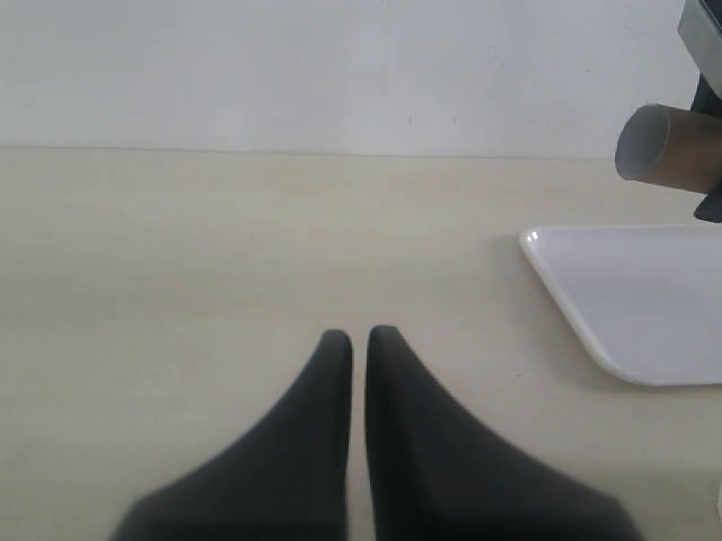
Lateral offset direction of the white tray @ x=637, y=290 relative to the TCP: left or right? Right
Quick one: depth of the white tray @ x=637, y=290? 45 cm
